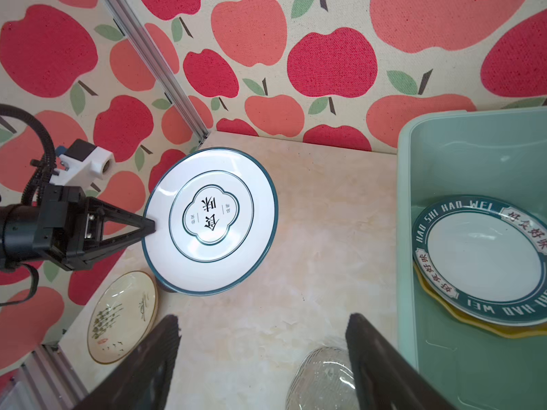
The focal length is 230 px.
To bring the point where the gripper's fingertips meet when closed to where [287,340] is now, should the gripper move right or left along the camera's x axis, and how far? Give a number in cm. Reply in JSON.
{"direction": "right", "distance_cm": 3.0}

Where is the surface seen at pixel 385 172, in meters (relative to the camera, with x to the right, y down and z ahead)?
(0.248, -0.069, 0.523)

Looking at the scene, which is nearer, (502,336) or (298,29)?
(502,336)

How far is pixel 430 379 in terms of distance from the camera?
0.341 m

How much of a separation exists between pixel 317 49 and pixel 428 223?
36.9 cm

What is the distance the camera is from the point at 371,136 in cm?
55.7

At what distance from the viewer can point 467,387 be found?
328 mm

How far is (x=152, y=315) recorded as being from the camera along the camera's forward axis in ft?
1.593

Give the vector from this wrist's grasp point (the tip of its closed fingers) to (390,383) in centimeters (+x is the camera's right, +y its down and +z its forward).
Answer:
(3.7, -0.3, -3.2)

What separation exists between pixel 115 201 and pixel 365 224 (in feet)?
2.216

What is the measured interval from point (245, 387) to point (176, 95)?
0.752 meters

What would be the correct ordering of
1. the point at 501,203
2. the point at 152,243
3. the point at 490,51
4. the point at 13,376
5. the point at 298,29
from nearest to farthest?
the point at 152,243 < the point at 490,51 < the point at 501,203 < the point at 298,29 < the point at 13,376

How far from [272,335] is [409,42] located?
528 millimetres

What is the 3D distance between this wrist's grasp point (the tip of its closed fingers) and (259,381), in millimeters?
379

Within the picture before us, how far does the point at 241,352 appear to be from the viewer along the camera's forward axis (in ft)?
1.397

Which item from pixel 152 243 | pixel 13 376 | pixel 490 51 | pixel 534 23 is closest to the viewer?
pixel 152 243

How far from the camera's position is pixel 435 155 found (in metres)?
0.365

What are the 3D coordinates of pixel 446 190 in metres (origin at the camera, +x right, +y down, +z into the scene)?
(0.298, -0.025, 0.414)

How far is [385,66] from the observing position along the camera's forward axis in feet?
1.404

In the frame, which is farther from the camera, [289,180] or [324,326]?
[289,180]

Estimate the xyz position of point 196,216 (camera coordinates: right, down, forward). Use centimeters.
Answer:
(-10.0, 1.3, 29.2)

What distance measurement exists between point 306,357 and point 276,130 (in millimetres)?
532

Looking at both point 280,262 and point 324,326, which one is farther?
point 280,262

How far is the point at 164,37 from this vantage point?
1.910 ft

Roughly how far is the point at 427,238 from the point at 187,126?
77.3 centimetres

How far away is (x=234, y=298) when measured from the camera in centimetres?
47.9

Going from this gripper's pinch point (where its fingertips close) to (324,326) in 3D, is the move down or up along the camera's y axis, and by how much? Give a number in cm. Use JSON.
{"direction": "down", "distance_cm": 14.8}
